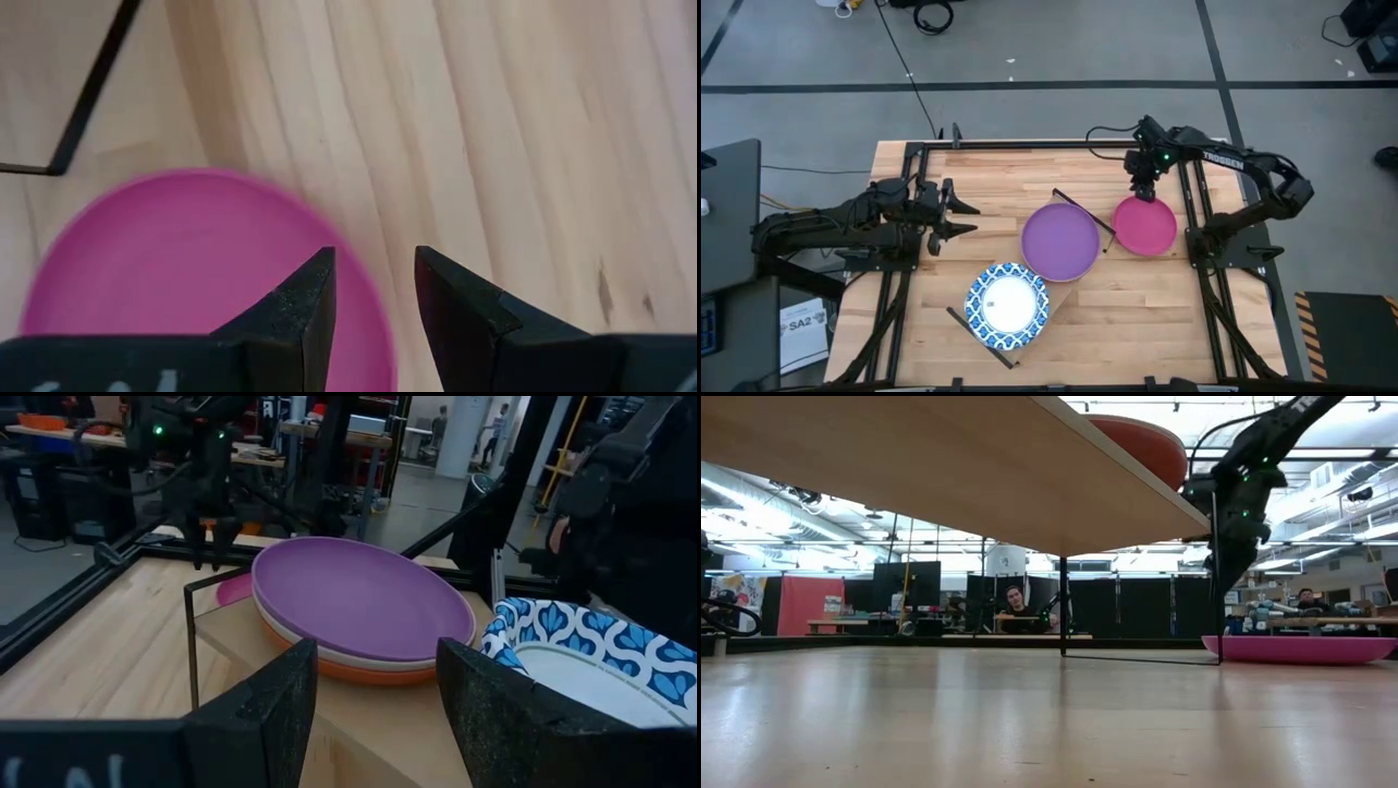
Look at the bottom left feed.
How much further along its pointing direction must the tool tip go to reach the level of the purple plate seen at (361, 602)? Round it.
23 cm.
